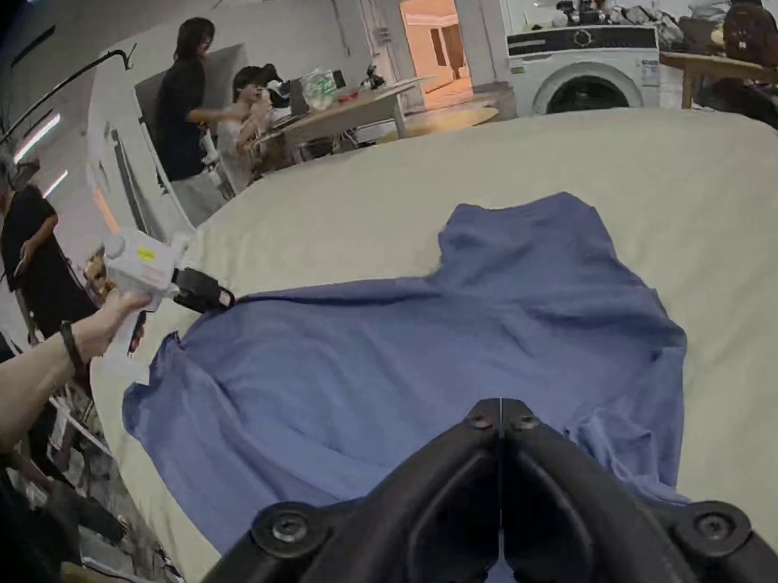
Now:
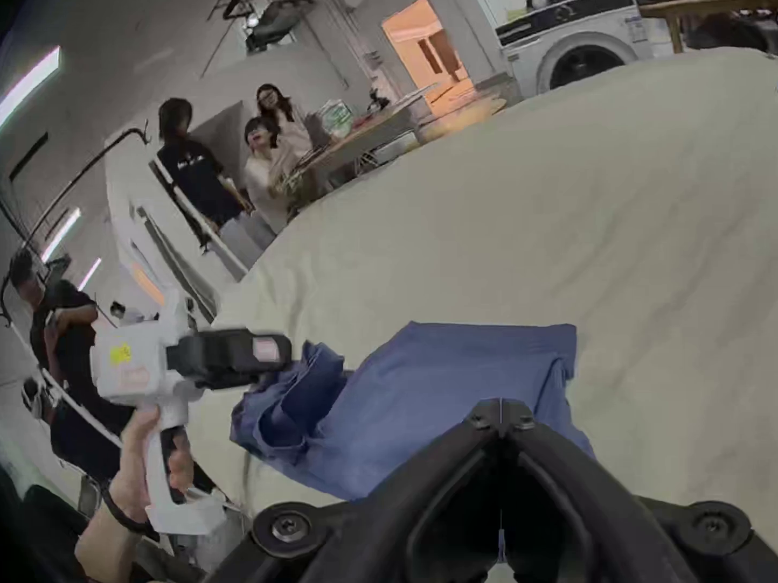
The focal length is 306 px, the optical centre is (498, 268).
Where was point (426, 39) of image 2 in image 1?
[439, 29]
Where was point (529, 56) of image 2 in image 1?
[534, 73]
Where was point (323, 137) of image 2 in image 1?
[302, 105]
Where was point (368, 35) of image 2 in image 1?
[383, 10]
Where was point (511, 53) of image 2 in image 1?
[517, 65]
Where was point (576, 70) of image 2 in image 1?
[578, 99]
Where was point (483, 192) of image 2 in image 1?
[442, 221]
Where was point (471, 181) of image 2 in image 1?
[434, 201]
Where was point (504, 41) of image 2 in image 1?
[512, 50]
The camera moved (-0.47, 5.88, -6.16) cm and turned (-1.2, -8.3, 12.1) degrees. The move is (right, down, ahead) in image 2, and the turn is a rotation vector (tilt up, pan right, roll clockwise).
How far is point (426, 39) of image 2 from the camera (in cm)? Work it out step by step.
Same point in image 1: (439, 29)
Lens distortion: too large to triangulate
Depth ≈ 480.4 cm
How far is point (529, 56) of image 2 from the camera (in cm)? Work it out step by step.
Same point in image 1: (534, 73)
Lens distortion: too large to triangulate
Depth ≈ 105.2 cm
